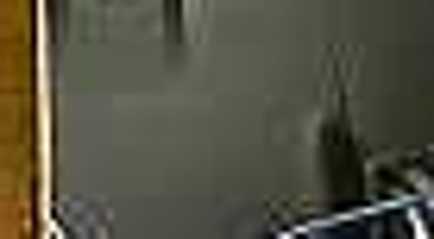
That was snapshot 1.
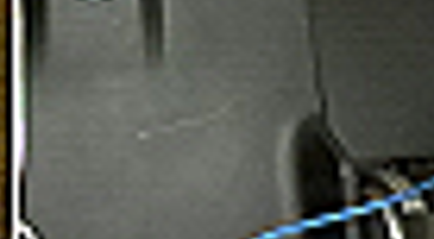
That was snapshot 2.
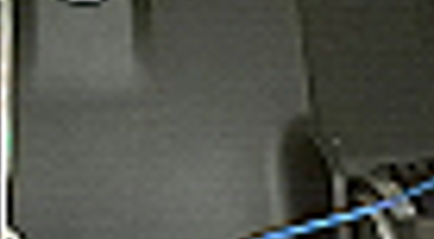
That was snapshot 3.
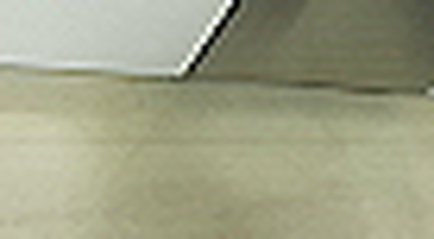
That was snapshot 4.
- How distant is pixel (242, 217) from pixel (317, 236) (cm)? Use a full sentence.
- Pixel (242, 217) lies at a distance from pixel (317, 236) of about 17.2 centimetres.
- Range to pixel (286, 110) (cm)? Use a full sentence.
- The distance between the lens and pixel (286, 110) is 129.7 centimetres.
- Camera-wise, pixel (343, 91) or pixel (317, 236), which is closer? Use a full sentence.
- Between pixel (317, 236) and pixel (343, 91), the nearer to the camera turns out to be pixel (317, 236).
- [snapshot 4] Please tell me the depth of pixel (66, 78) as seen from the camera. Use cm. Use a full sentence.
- Relative to the camera, pixel (66, 78) sits at a depth of 115.0 centimetres.
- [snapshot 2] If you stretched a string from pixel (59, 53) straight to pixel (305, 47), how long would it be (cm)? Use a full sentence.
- Measured in 3D, the distance from pixel (59, 53) to pixel (305, 47) is 18.6 centimetres.
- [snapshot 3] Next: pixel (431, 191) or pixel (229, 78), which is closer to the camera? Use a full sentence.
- Looking at pixel (431, 191) and pixel (229, 78), the camera sits closer to pixel (431, 191).
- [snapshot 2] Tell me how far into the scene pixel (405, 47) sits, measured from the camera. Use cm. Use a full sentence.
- The depth of pixel (405, 47) is 53.4 centimetres.
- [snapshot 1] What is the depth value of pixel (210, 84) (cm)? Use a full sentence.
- Pixel (210, 84) is at a depth of 45.1 centimetres.
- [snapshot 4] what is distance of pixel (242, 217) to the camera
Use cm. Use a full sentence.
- Seen from the camera, pixel (242, 217) lies at a depth of 115.3 centimetres.
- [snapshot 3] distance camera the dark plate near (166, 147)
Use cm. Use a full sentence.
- Measured from the camera, the dark plate near (166, 147) is 44.6 centimetres away.
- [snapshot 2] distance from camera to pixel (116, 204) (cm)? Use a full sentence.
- Pixel (116, 204) is at a depth of 42.9 centimetres.
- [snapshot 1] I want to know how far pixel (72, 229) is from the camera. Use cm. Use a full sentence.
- The camera's distance to pixel (72, 229) comes out to 42.4 centimetres.
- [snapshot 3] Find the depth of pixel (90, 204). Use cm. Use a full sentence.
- Pixel (90, 204) appears at a camera distance of 43.4 centimetres.
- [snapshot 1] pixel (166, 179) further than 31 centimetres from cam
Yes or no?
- yes
